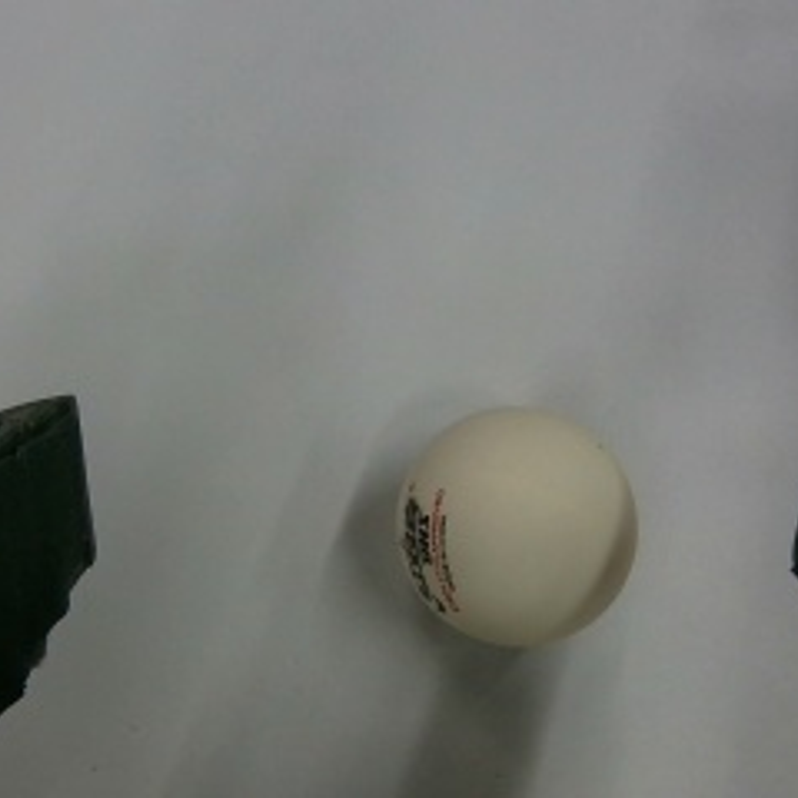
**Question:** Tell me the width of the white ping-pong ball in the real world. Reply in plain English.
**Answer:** The true width of the white ping-pong ball is 37 mm.

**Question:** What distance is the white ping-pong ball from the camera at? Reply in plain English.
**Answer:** The white ping-pong ball lies at roughly 106 mm from the camera.

